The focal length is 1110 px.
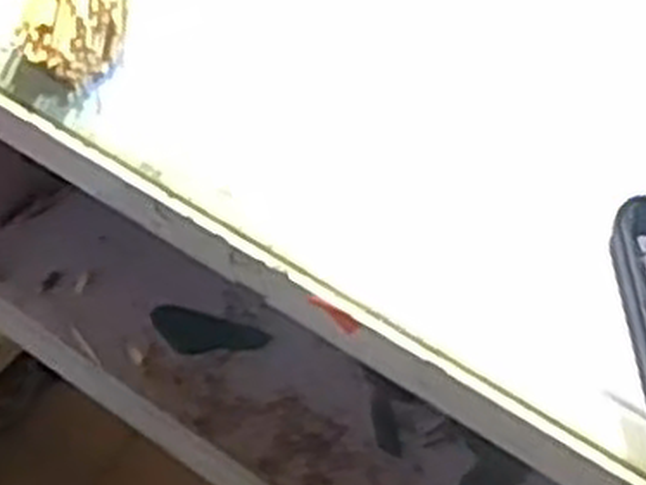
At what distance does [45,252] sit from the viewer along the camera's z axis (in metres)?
0.610

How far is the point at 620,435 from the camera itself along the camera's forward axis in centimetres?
39.2

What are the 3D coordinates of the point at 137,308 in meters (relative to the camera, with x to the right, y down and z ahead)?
(-0.100, 0.035, 0.593)

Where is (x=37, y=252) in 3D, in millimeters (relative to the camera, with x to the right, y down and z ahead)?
(-160, 6, 611)

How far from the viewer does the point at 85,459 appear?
1.121 m

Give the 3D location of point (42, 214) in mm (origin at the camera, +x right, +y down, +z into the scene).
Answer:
(-161, -16, 626)

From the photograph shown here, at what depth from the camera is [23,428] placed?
1131 mm

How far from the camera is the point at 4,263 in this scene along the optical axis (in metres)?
0.602

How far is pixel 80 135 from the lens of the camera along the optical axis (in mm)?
449

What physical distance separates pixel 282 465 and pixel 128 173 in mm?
184

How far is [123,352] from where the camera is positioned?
1.892 feet

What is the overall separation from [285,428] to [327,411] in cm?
2.3

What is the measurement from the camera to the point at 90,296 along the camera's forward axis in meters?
0.596

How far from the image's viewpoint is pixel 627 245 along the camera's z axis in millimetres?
424
